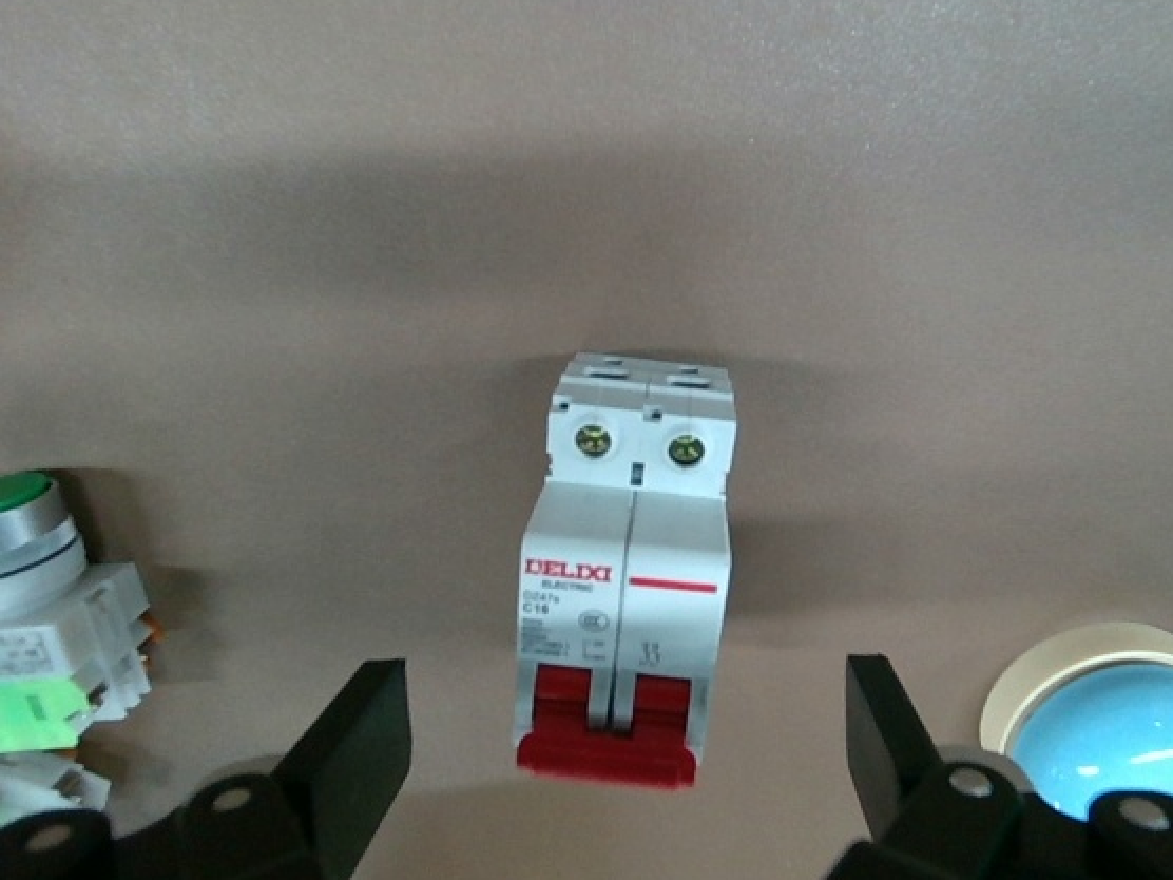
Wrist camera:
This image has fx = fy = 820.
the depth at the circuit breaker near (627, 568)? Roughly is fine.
The depth is 0.14 metres.
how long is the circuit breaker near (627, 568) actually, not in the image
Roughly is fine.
I'd put the circuit breaker near (627, 568) at 0.09 metres.
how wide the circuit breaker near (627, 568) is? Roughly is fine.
About 0.04 metres.
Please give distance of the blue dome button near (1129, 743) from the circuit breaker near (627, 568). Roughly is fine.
Looks like 0.14 metres.
